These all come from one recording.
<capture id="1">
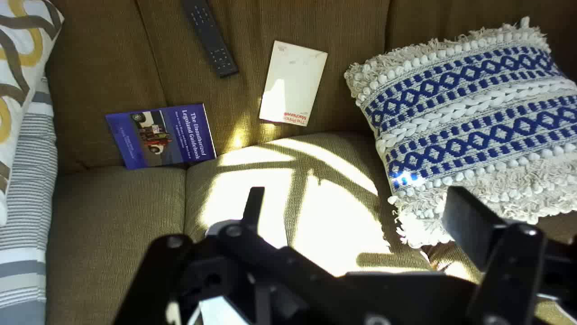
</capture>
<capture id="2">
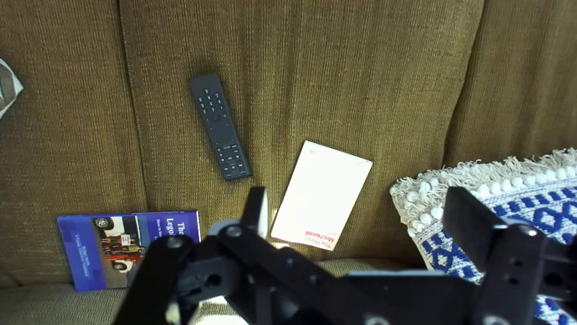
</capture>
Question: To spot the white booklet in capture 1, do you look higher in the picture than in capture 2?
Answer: yes

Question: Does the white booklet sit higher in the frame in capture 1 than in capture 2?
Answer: yes

